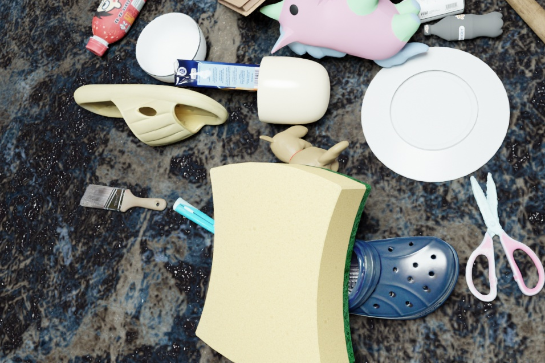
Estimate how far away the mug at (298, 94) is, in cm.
77.7
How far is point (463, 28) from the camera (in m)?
0.749
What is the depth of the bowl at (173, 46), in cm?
85.7
